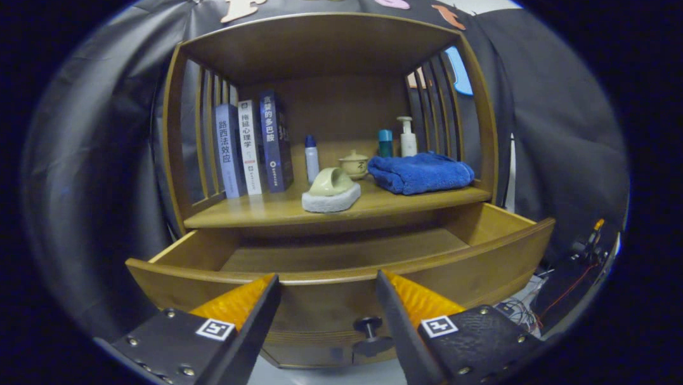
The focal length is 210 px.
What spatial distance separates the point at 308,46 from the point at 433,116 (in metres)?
0.354

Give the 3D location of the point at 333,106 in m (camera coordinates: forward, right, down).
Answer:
(0.568, -0.020, -0.293)

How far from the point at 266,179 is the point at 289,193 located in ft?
0.304

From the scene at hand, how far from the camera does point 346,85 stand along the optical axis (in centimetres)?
55.5

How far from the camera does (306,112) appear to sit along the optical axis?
1.845ft

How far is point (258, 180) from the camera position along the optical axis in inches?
17.29

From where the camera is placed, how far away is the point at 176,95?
22.7 cm

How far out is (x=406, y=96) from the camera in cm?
57.0

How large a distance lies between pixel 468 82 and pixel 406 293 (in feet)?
3.103

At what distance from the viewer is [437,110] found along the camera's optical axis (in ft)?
1.469

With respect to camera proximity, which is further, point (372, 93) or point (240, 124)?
point (372, 93)

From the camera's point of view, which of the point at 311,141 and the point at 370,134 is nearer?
the point at 311,141

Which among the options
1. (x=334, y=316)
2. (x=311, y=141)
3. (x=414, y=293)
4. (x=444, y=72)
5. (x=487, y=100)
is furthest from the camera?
(x=311, y=141)

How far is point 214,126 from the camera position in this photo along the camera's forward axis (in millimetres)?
379

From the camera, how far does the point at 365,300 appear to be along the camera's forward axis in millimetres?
143

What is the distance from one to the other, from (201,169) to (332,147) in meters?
0.372

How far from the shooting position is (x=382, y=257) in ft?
1.177

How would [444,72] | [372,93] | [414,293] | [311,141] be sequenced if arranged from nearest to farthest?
[414,293] → [444,72] → [311,141] → [372,93]

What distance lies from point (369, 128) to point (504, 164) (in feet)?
2.672

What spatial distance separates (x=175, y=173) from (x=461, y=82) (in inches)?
38.72

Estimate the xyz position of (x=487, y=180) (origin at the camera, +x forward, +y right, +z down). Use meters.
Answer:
(0.311, 0.267, -0.027)

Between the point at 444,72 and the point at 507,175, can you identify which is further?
the point at 507,175

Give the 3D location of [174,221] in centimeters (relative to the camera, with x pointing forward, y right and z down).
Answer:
(53.3, -57.0, 11.0)
